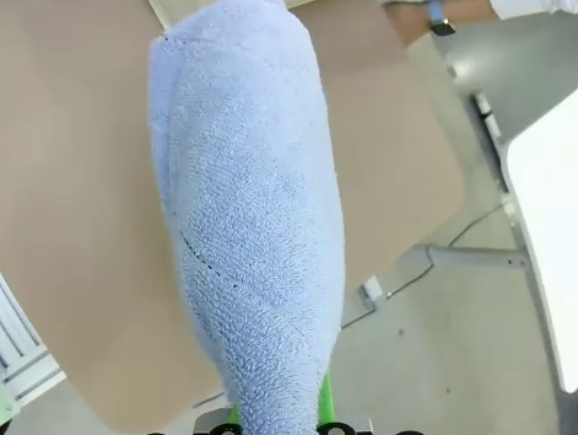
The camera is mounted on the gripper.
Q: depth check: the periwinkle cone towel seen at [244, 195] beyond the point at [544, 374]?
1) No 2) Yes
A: 1
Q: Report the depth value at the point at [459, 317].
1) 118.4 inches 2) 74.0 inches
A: 2
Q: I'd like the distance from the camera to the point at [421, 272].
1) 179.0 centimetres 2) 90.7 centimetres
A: 1
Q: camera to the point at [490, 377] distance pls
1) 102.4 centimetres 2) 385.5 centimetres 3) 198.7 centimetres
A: 3
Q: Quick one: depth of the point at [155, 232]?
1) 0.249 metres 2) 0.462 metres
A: 2
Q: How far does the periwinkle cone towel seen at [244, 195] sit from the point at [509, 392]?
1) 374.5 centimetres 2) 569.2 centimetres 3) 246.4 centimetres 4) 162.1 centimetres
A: 3
